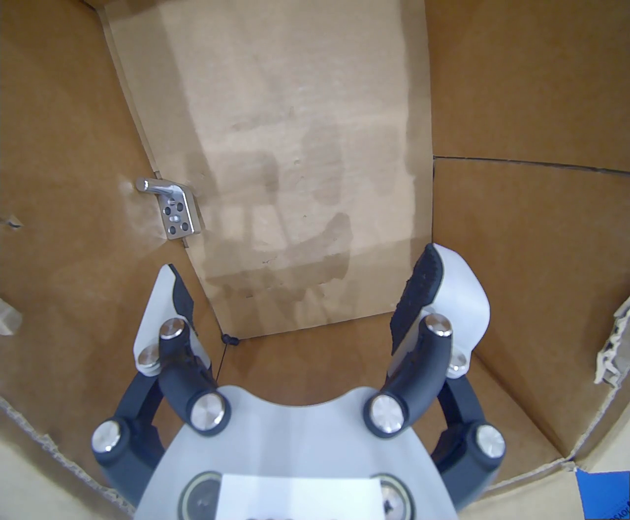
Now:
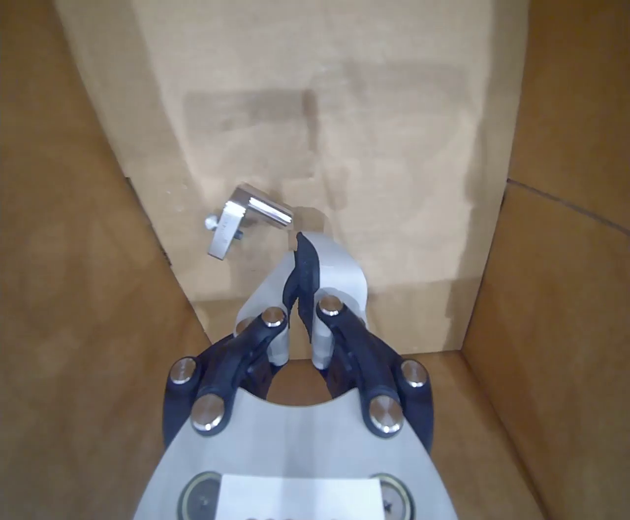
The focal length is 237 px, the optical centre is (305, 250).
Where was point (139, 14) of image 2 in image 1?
[174, 52]
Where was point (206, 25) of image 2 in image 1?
[222, 61]
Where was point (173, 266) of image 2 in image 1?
[188, 248]
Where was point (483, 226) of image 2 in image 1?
[424, 192]
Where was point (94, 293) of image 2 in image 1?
[138, 249]
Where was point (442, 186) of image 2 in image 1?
[390, 164]
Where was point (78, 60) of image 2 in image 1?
[123, 82]
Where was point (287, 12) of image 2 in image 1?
[276, 53]
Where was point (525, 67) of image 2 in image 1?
[431, 80]
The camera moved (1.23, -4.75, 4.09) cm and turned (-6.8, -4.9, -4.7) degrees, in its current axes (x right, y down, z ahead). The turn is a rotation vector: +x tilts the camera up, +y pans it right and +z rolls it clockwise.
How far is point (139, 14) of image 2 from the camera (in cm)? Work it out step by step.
In image 1: (174, 52)
Lens distortion: too large to triangulate
Depth: about 9.6 cm
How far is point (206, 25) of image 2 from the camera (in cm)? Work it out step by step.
In image 1: (222, 61)
Lens distortion: too large to triangulate
Depth: about 9.8 cm
